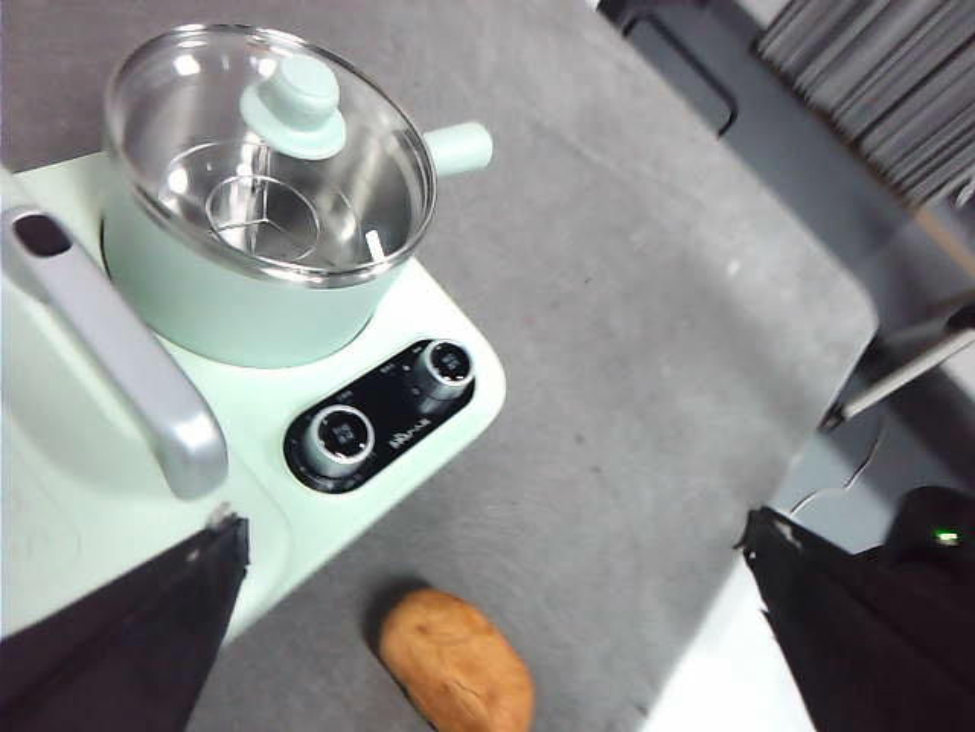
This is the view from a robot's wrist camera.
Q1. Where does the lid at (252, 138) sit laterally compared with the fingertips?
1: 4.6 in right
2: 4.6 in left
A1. 2

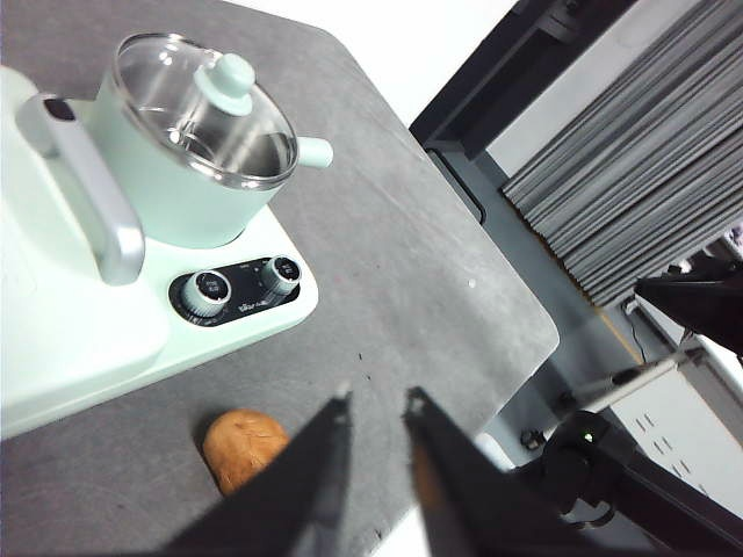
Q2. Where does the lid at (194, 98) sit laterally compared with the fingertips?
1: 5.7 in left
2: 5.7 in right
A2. 1

